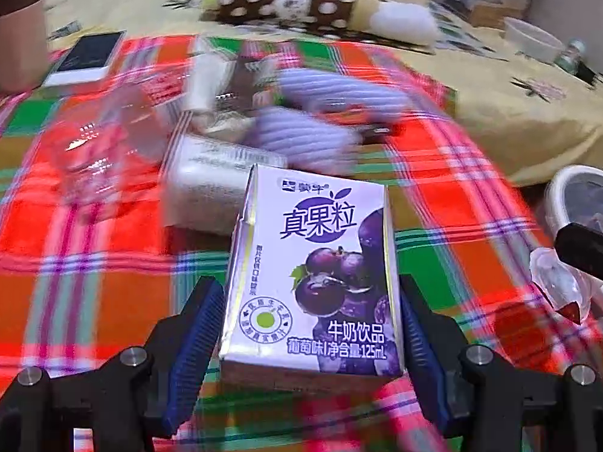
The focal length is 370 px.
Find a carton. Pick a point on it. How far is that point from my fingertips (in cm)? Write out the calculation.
Where the fingertips would meet: pixel (307, 284), depth ≈ 13.1 cm
Carton: pixel (313, 318), depth ≈ 9.6 cm
Ahead = object depth - fingertip depth = 9.6 - 13.1 = -3.5 cm
Right of the fingertips ≈ 0.2 cm
Down from the fingertips ≈ 0.0 cm
Straight-line distance = √(ahead² + right² + down²) = √((-3.5)² + 0.2² + 0.0²) = 3.5 cm
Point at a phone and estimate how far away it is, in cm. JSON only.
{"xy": [88, 61], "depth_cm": 33.4}
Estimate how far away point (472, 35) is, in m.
1.02
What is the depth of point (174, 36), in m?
0.41
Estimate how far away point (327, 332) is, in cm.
9.4
